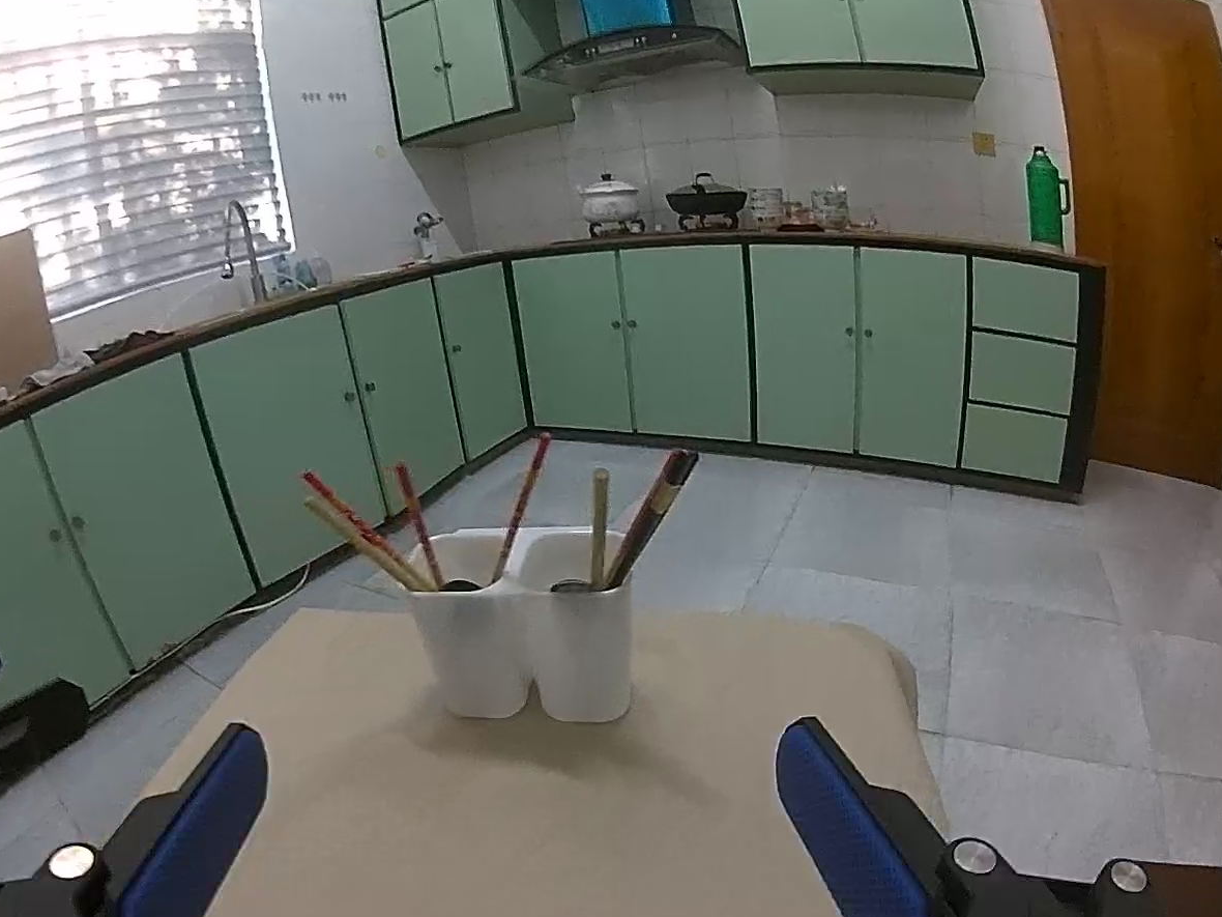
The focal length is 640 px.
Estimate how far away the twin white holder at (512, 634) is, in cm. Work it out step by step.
Real size ≈ 13.7 cm
Edge pixels: (418, 628), (631, 624)
Size in the image = √((631 − 418)² + (628 − 624)²) = 213 px
Depth = focal length × real size / size in the image = 640 × 13.7 / 213 = 41.2 cm
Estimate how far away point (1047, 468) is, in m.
1.469
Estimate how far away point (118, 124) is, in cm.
137.9
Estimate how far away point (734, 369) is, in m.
1.990
